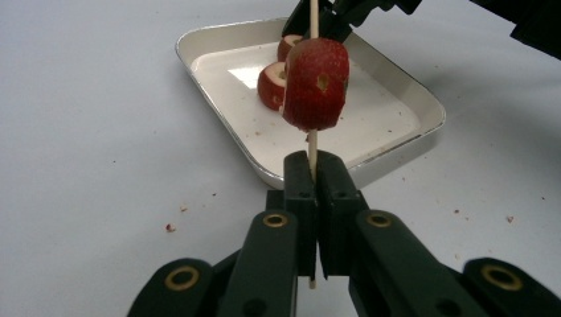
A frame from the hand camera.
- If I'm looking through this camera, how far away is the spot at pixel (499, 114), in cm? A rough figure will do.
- I'd say 24cm.
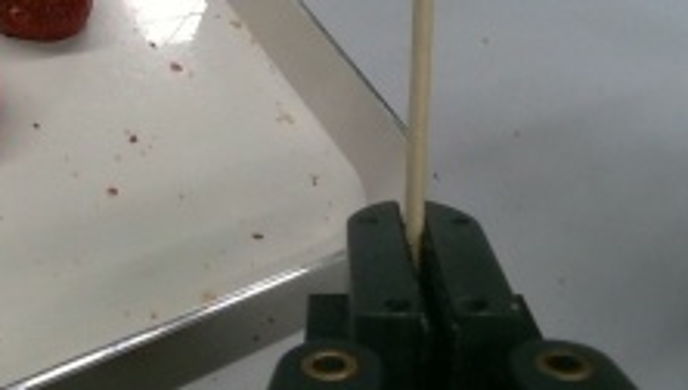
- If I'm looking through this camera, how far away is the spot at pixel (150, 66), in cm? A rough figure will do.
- I'd say 18cm.
